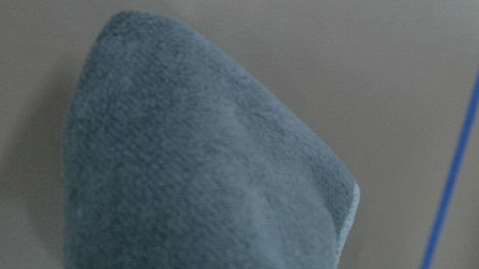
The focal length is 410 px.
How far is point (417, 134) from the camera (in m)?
0.264
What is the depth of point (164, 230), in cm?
10.9
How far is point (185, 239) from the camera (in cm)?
10.8
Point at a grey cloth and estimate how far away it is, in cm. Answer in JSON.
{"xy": [205, 193], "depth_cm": 11.5}
